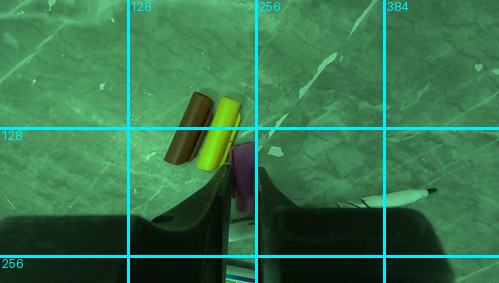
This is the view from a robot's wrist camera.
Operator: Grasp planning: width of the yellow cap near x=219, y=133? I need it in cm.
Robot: 1.4 cm
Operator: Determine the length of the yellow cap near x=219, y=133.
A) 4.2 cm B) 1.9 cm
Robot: A
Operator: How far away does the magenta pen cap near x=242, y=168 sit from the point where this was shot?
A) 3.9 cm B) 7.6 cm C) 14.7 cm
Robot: C
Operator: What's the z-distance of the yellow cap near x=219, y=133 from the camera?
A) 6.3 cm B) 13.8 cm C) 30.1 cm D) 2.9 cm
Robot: B
